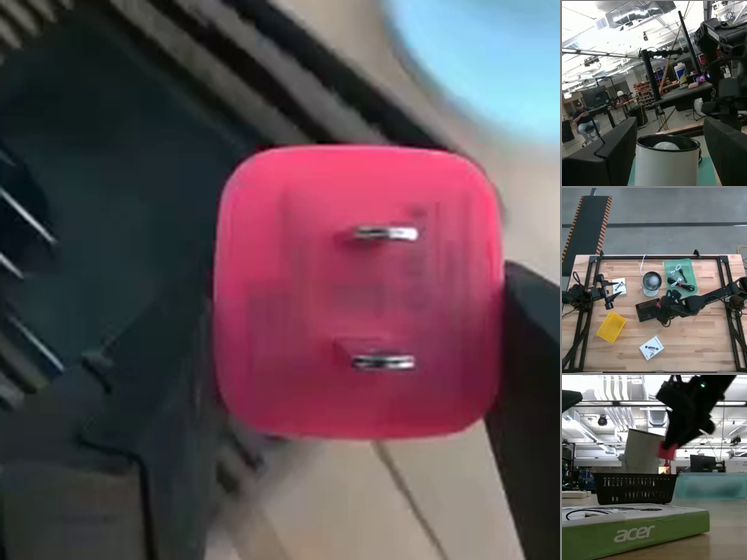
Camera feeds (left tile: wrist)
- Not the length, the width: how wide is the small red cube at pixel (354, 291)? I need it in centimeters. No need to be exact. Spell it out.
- three centimetres
